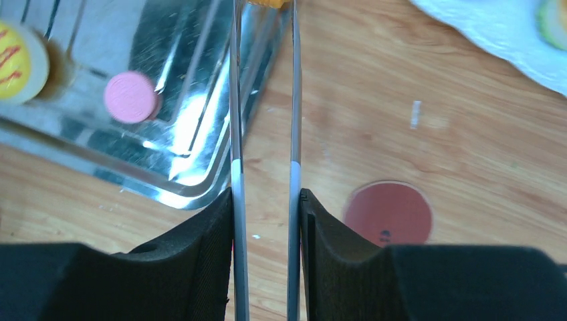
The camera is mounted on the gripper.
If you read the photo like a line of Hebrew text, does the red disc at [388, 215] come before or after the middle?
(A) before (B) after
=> A
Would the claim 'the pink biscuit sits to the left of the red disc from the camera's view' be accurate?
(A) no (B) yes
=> B
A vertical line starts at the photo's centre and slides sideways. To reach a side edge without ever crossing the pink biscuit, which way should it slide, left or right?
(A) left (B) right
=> B
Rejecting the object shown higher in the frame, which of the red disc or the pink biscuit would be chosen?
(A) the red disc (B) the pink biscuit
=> A
